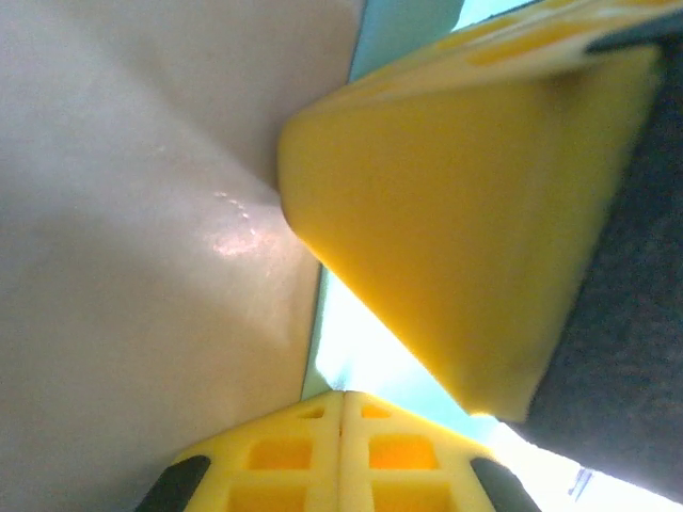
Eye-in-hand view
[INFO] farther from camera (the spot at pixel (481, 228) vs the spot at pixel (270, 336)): The spot at pixel (270, 336).
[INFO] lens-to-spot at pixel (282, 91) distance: 50mm.
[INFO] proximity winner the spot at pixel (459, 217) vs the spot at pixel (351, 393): The spot at pixel (459, 217).
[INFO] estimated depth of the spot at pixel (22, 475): 47mm.
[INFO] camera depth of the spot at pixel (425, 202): 38mm.
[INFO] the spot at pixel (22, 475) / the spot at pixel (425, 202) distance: 54mm.
